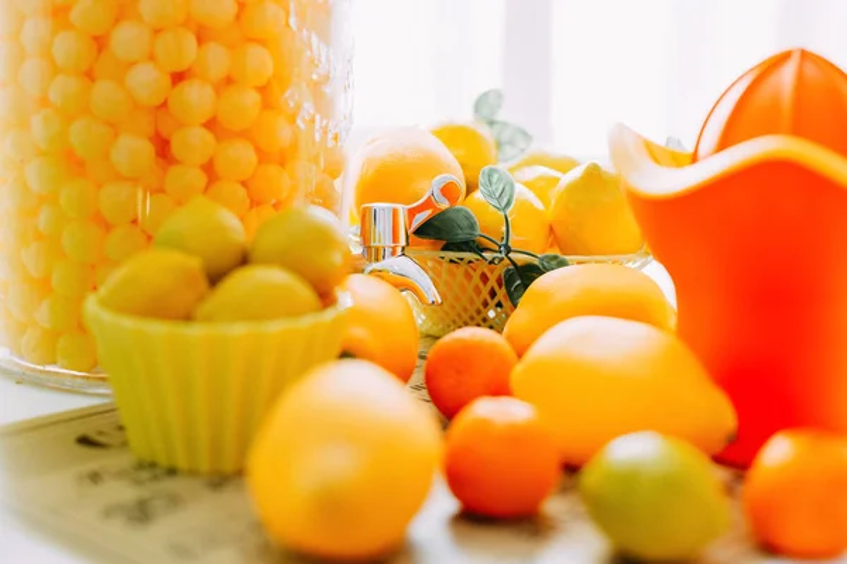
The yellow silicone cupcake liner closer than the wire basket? yes
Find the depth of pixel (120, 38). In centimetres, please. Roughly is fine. 66cm
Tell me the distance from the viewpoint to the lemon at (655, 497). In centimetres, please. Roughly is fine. 51cm
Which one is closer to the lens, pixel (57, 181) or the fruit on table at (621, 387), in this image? the fruit on table at (621, 387)
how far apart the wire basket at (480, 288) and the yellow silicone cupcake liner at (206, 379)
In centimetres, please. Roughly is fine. 28cm
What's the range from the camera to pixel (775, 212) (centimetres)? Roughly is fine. 57cm
